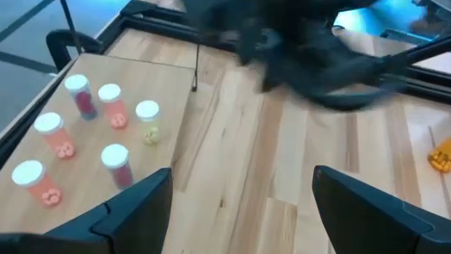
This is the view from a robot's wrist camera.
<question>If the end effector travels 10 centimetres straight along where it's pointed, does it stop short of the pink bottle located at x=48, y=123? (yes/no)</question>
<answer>yes</answer>
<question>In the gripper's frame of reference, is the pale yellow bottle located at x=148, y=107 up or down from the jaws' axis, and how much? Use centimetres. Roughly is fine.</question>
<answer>down by 3 centimetres</answer>
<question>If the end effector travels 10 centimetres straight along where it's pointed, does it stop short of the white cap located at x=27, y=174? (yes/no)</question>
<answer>yes</answer>
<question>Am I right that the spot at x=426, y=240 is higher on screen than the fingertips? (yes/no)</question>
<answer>no</answer>
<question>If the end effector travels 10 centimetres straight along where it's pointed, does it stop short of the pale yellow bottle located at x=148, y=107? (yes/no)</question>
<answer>yes</answer>
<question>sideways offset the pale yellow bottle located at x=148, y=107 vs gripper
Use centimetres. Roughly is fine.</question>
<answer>left by 9 centimetres</answer>
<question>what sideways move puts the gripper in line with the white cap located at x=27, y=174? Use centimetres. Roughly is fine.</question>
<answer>left by 19 centimetres</answer>
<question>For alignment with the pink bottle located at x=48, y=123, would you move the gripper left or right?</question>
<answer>left</answer>
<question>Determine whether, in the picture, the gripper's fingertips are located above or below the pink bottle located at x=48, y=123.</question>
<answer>below</answer>
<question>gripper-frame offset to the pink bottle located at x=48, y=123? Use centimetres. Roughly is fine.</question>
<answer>left by 20 centimetres, down by 4 centimetres, forward by 19 centimetres</answer>
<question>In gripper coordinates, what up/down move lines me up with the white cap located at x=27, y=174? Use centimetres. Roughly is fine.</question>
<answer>down by 7 centimetres</answer>
